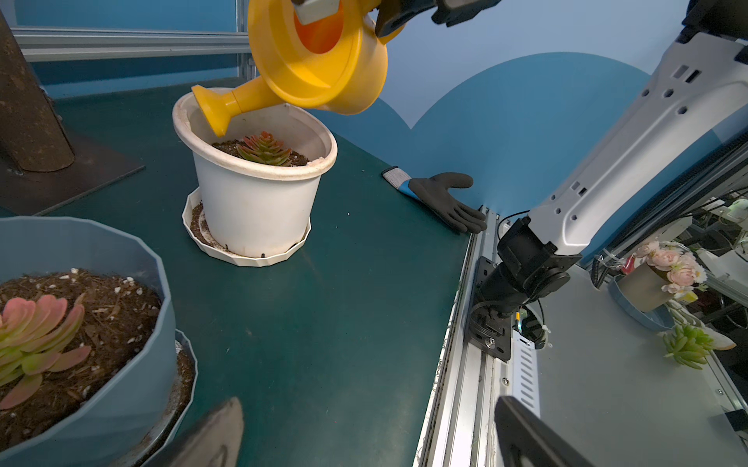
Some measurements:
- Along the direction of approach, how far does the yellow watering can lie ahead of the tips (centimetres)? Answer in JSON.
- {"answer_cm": 18.1}
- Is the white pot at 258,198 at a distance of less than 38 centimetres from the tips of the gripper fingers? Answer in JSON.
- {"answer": true}
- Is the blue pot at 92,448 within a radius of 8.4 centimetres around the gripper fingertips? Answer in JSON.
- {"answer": false}
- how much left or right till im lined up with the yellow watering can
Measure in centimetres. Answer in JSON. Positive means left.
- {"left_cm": 3.7}
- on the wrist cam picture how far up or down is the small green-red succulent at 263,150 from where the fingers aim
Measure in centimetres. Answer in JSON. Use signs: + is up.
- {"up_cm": 5.2}
